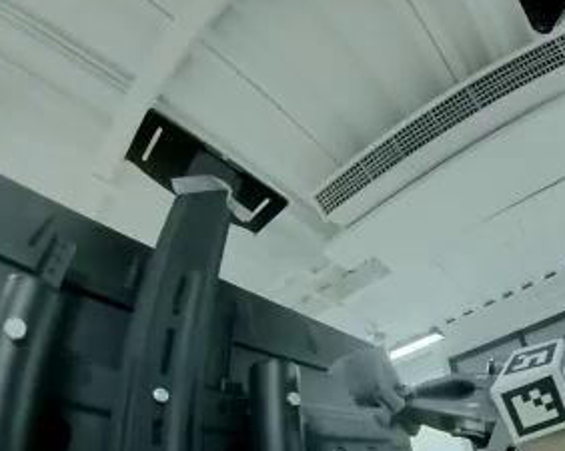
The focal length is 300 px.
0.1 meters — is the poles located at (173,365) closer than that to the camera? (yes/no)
No
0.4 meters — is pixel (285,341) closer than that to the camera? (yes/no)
No
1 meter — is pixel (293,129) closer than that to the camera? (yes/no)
No
